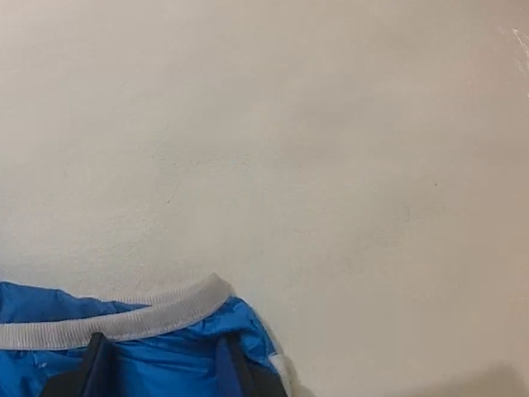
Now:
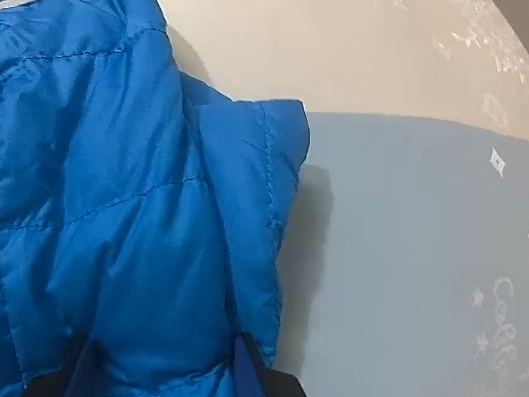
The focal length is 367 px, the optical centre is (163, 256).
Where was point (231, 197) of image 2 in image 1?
out of view
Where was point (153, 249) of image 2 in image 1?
out of view
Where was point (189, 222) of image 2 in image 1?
out of view
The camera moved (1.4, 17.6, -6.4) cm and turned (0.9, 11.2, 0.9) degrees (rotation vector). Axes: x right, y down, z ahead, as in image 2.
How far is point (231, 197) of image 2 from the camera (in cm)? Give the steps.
In image 1: out of view, so can't triangulate
Depth ≈ 12.1 cm
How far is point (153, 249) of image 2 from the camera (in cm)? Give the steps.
In image 1: out of view, so can't triangulate
Depth ≈ 11.0 cm
